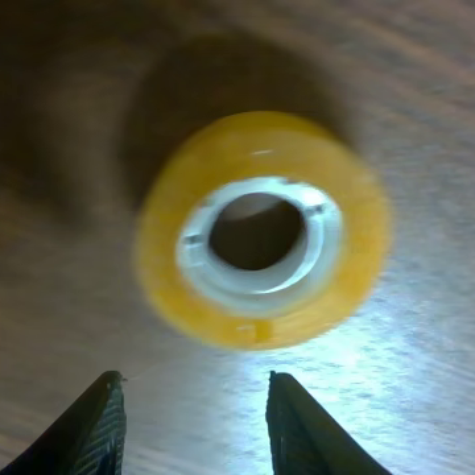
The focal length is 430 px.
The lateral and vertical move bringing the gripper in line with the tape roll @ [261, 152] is 1 centimetre to the right and 5 centimetres up.
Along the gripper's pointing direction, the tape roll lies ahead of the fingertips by 2 centimetres.
